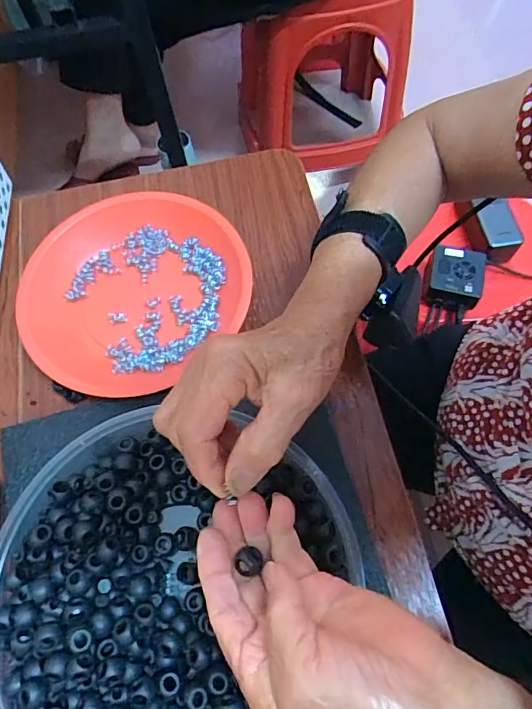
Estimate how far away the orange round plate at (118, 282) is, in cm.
41.9
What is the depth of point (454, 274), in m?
0.666
